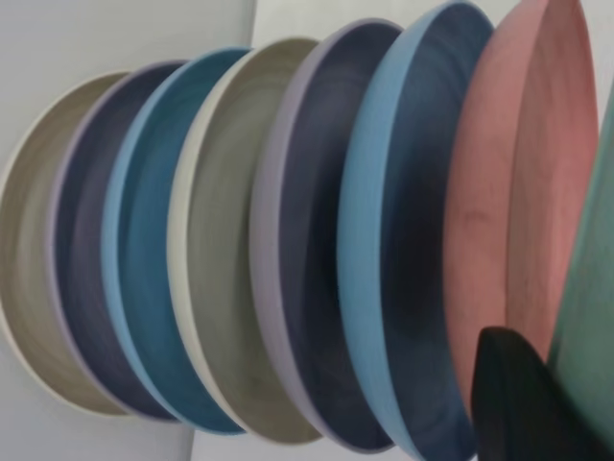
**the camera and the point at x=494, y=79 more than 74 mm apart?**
yes

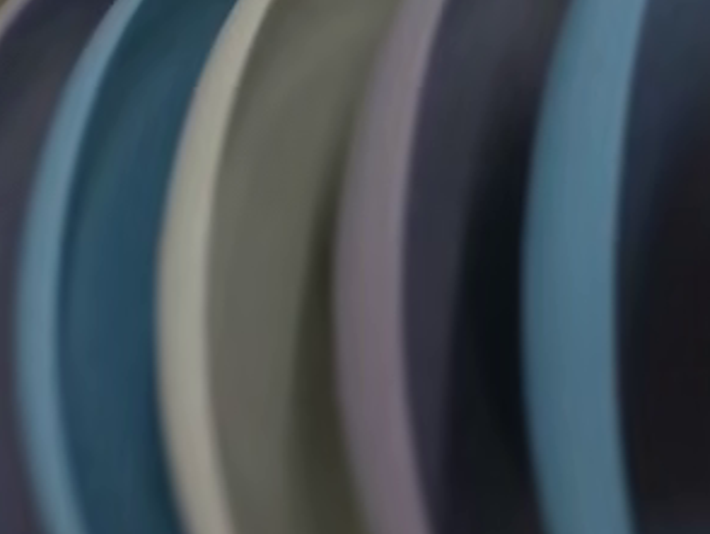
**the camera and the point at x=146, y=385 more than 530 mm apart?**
no

